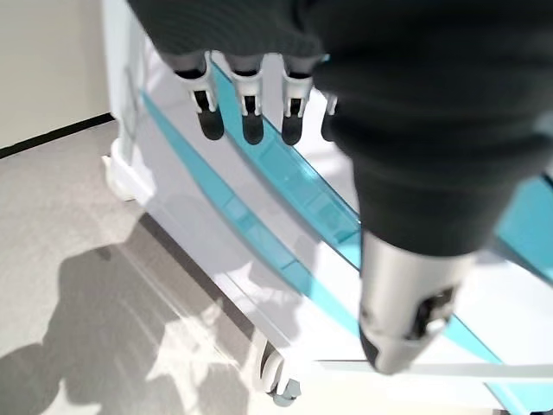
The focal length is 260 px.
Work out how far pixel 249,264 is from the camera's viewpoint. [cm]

roughly 33.0 centimetres

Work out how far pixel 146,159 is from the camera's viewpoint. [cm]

roughly 34.6 centimetres

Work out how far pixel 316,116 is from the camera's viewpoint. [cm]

roughly 17.5 centimetres

